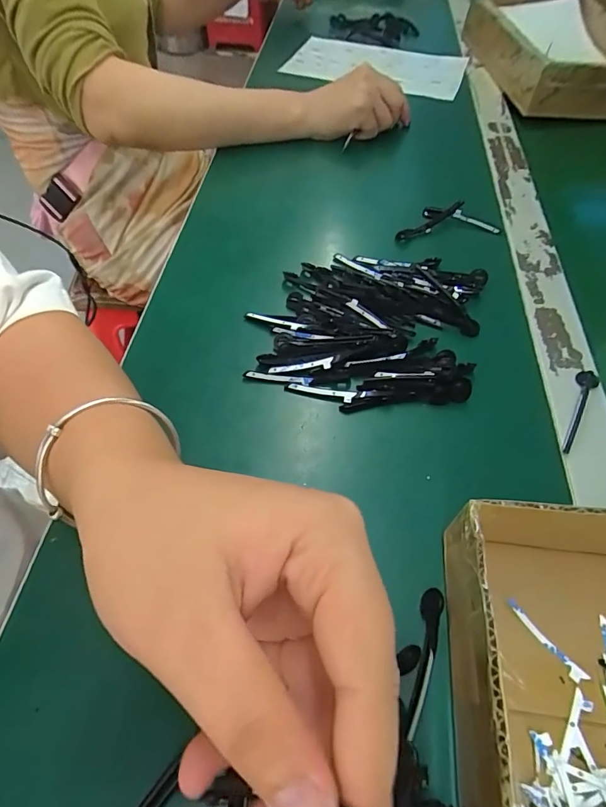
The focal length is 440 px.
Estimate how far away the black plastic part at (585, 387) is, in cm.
29.2
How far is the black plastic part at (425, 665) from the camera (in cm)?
20.7
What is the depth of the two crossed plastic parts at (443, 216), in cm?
40.5
